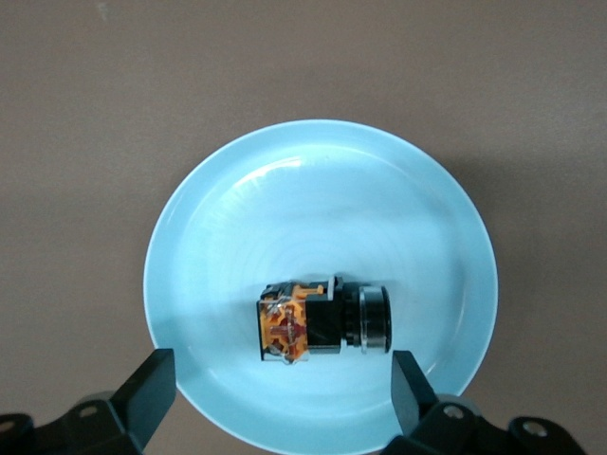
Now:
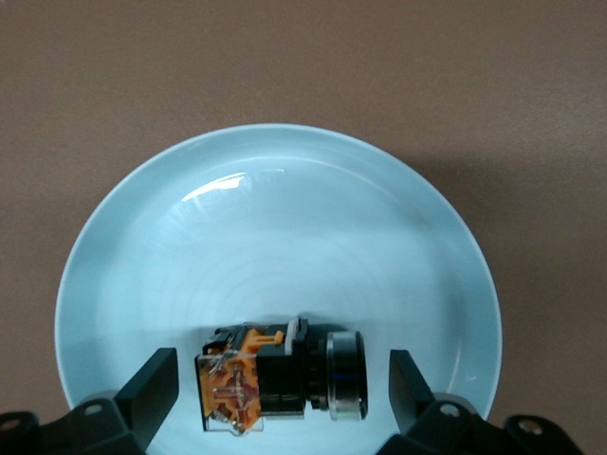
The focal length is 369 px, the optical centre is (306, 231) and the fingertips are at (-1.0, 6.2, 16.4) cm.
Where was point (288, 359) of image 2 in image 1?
[330, 304]
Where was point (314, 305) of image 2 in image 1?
[347, 267]
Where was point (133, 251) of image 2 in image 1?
[201, 221]
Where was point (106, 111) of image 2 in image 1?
[182, 107]
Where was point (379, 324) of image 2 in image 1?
[400, 283]
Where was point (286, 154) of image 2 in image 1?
[328, 143]
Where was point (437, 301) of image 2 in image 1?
[448, 271]
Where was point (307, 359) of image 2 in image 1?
[344, 305]
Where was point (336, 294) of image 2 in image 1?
[365, 259]
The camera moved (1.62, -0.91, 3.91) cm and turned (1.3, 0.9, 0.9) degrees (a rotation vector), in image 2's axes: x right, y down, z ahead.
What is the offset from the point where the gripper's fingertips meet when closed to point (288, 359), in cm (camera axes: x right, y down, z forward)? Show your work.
In image 1: (330, 304)
Lens distortion: small
Without the rotation = (330, 304) rotated by (-1.3, -0.9, -0.9) degrees = (325, 312)
Shift in y = 312 - 359 = -47 px
Pixels from centre = 312 - 231 = 81 px
Depth = (focal length × move down - pixels from centre × move ahead) / shift = (369 × (-0.91) - 81 × 3.91) / (-47) = (-335.79 - 316.71) / (-47) = -652.5 / (-47) = 13.9 cm
Right of the camera = (x - centre x) × depth / focal length = (288 - 306) × 13.9 / 369 = -0.7 cm
Down from the camera = (y - centre y) × depth / focal length = (359 - 231) × 13.9 / 369 = 4.8 cm
Offset = (right, down, depth) - fingertips = (-0.7, 4.8, 13.9) - (-1.0, 6.2, 16.4) = (0.3, -1.4, -2.5) cm
Between the fingers? maybe
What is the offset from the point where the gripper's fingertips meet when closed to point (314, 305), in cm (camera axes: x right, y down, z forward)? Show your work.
In image 1: (347, 267)
Lens distortion: small
Without the rotation = (347, 267) rotated by (-1.3, -0.9, -0.9) degrees = (342, 275)
Shift in y = 275 - 305 = -30 px
Pixels from centre = 275 - 231 = 44 px
Depth = (focal length × move down - pixels from centre × move ahead) / shift = (369 × (-0.91) - 44 × 3.91) / (-30) = (-335.79 - 172.04) / (-30) = -507.83 / (-30) = 16.9 cm
Right of the camera = (x - centre x) × depth / focal length = (314 - 306) × 16.9 / 369 = 0.4 cm
Down from the camera = (y - centre y) × depth / focal length = (305 - 231) × 16.9 / 369 = 3.4 cm
Offset = (right, down, depth) - fingertips = (0.4, 3.4, 16.9) - (-1.0, 6.2, 16.4) = (1.4, -2.8, 0.5) cm
Between the fingers? no
